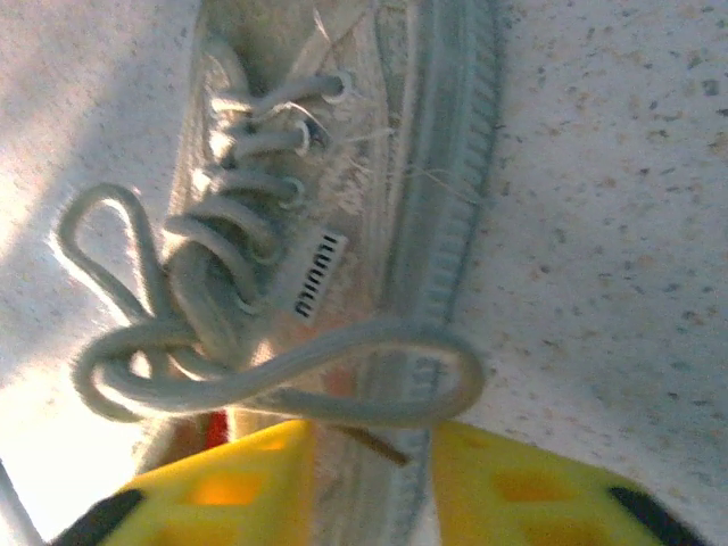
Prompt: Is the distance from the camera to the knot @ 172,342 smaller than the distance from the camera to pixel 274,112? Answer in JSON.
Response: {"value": true}

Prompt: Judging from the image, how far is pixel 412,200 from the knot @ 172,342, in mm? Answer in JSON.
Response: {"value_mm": 65}

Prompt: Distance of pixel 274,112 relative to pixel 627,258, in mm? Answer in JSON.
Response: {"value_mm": 105}

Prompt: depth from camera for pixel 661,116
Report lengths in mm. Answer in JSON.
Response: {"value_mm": 120}

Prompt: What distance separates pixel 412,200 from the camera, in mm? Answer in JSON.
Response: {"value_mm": 112}

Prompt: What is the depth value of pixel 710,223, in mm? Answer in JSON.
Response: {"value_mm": 114}

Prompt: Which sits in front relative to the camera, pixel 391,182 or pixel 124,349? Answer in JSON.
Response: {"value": "pixel 124,349"}

